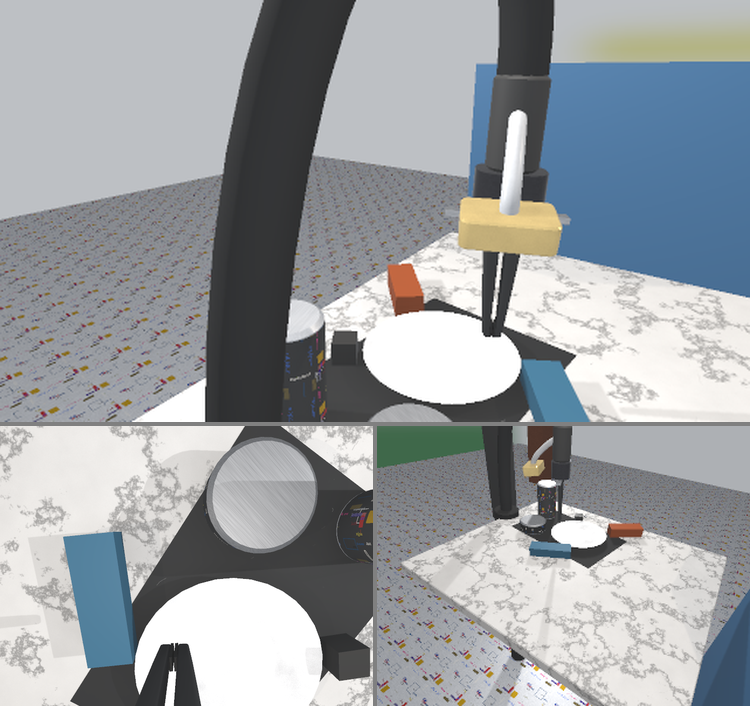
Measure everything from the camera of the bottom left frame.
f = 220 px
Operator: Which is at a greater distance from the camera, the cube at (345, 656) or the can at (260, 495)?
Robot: the cube
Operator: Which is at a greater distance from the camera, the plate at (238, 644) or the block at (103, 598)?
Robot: the plate
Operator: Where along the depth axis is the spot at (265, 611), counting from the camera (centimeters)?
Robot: 20.1 centimeters
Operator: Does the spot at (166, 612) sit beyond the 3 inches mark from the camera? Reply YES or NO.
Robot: YES
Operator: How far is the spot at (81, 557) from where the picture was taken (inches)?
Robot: 6.9 inches
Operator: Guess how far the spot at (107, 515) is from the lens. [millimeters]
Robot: 194 millimeters
